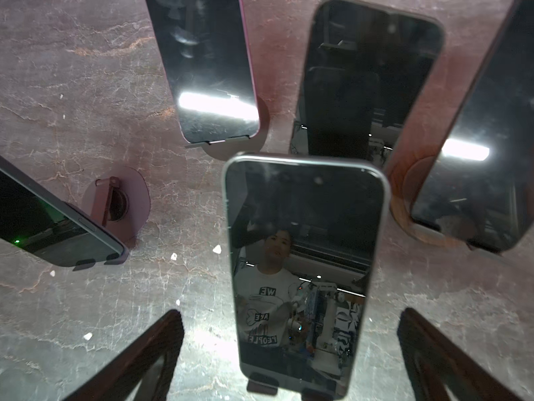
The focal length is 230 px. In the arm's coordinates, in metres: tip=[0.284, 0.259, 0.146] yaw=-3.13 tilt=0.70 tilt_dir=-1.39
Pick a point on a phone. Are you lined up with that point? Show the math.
Phone: pixel (305, 271)
Where the gripper would land, going straight down: (292, 308)
Error right in the image: about 0.008 m
Error up in the image: about 0.019 m
Image right, in the arm's axes = (cos(yaw), sin(yaw)) = (cos(-3.13), sin(-3.13)) = (-1.000, -0.012)
Image up, in the arm's axes = (-sin(yaw), cos(yaw)) = (0.012, -1.000)
Move = error right * image right + error up * image up = 0.008 * (-1.000, -0.012) + 0.019 * (0.012, -1.000) = (-0.008, -0.019) m
Target = tip + move = (0.284, 0.259) + (-0.008, -0.019) = (0.276, 0.240) m
Distance to move = sqrt((-0.008)^2 + (-0.019)^2) = 0.021 m
Lined up (within 0.02 m)? 0.021 >= 0.02, so no
